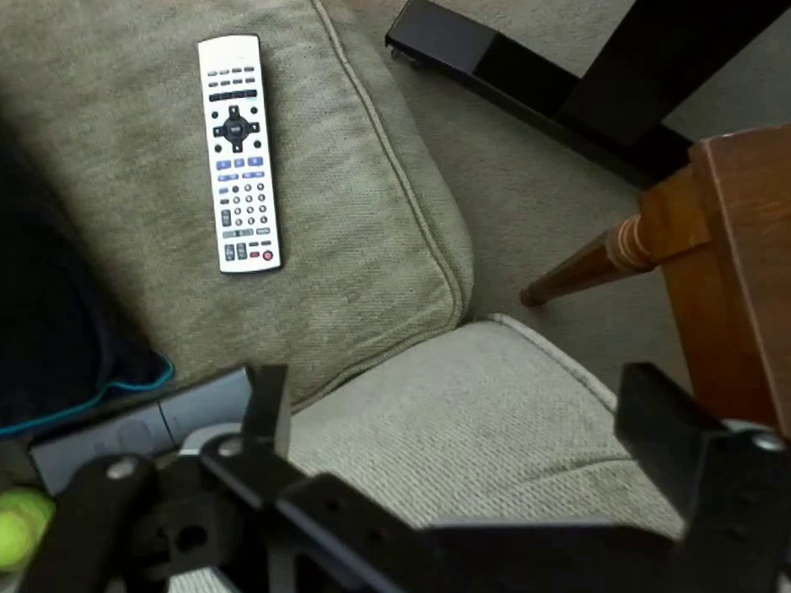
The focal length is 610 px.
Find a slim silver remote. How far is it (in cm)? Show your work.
Position in the image: (231, 69)
Endpoints: (226, 36), (251, 272)
Size in pixels = √((251 - 226)² + (272 - 36)²) = 237 px
True size ≈ 19.5 cm
Depth = focal length · true size / size in pixels = 610 · 19.5 / 237 = 50.2 cm
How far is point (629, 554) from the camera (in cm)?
8.9
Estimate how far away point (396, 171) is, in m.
0.52
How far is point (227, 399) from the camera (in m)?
0.50
